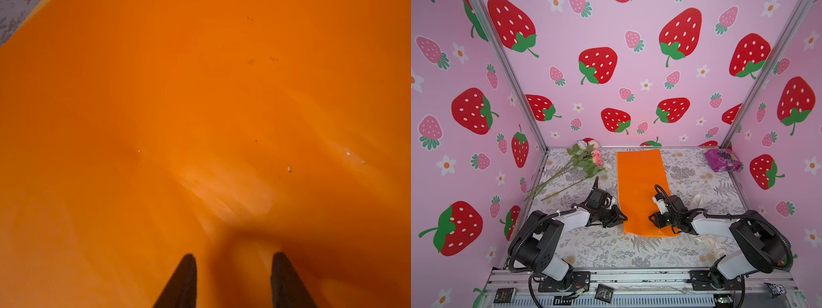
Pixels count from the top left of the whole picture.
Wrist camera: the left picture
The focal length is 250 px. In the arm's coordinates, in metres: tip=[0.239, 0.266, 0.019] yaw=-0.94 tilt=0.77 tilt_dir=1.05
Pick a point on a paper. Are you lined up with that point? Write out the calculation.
Paper: pixel (267, 65)
Going straight down, the gripper lands at: (237, 265)
Error right in the picture ≈ 0.016 m
Error up in the picture ≈ 0.076 m
Picture right, in the arm's axes = (cos(yaw), sin(yaw)) = (cos(-0.94), sin(-0.94)) = (0.590, -0.808)
Picture up, in the arm's axes = (-sin(yaw), cos(yaw)) = (0.808, 0.590)
Move = error right * picture right + error up * picture up = 0.016 * (0.590, -0.808) + 0.076 * (0.808, 0.590) = (0.071, 0.032) m
Goal = tip + move = (0.239, 0.266) + (0.071, 0.032) = (0.310, 0.298) m
Distance to move = sqrt(0.071^2 + 0.032^2) = 0.078 m
Lined up (within 0.02 m)? 0.078 >= 0.02, so no
